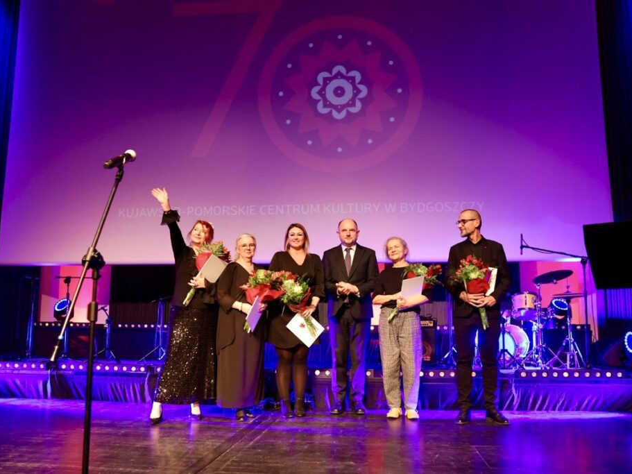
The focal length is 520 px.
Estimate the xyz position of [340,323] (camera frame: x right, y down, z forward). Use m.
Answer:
(0.21, 0.76, 4.59)

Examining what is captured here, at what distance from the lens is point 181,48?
6.49 meters

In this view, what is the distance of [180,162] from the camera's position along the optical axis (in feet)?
20.6

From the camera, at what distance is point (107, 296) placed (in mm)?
7683

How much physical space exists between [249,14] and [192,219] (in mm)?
2626

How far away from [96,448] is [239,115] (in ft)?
13.2

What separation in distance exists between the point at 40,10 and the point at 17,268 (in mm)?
3464

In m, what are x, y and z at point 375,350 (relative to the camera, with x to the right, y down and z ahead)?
(0.73, 1.39, 6.42)

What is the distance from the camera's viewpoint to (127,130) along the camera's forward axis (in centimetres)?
642

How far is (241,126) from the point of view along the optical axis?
624 centimetres

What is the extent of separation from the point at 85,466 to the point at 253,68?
5037 millimetres

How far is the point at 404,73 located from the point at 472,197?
1.66 m

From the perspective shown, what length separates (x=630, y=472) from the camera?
2927mm

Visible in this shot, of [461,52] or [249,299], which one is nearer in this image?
[249,299]

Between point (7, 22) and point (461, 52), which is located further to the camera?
point (7, 22)

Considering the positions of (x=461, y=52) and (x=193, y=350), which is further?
(x=461, y=52)

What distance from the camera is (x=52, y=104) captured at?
667 centimetres

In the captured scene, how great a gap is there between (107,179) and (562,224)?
5.26 m

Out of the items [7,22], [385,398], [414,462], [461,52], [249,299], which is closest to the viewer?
[414,462]

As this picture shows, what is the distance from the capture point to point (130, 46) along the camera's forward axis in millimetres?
6592

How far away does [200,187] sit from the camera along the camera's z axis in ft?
20.3

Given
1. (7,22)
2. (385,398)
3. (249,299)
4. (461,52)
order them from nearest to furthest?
(249,299), (385,398), (461,52), (7,22)

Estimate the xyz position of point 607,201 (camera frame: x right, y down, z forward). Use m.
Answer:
(3.07, -0.37, 5.49)
